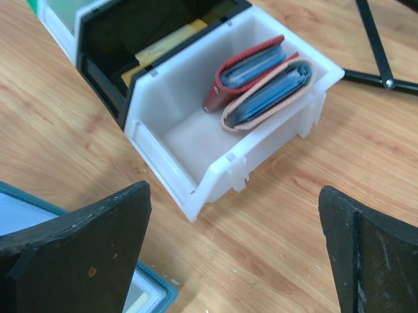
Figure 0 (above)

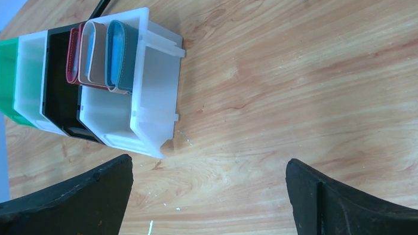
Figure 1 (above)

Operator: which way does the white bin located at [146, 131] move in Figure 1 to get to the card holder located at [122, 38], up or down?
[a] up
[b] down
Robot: a
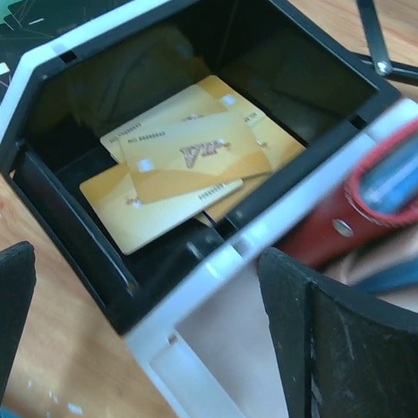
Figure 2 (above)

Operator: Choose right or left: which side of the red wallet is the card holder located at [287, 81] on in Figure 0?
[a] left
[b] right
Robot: b
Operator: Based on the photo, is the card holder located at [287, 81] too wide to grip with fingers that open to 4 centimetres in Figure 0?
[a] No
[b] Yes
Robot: a
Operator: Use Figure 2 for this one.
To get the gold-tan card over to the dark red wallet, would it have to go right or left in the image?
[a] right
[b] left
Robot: a
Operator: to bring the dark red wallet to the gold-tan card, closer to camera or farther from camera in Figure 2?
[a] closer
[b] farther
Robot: b
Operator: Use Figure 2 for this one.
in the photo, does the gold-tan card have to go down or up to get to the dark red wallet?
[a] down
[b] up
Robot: a
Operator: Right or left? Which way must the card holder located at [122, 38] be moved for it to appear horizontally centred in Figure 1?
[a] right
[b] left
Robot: a
